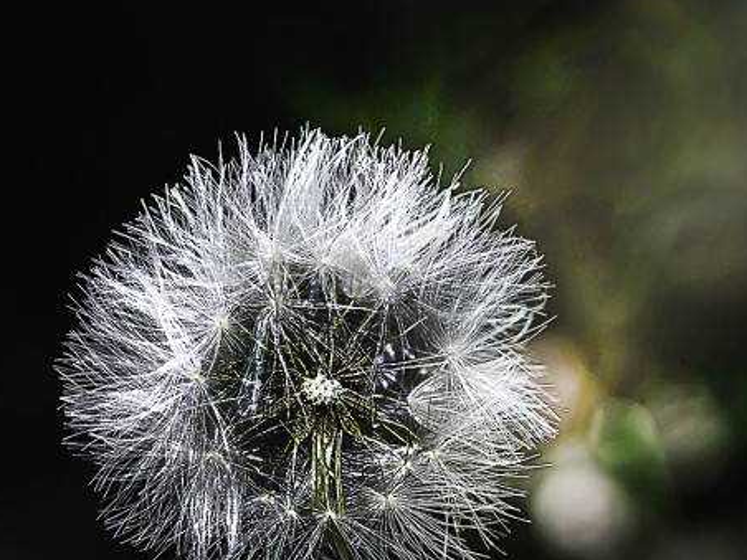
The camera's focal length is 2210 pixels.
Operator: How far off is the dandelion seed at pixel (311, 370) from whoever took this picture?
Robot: 211 mm
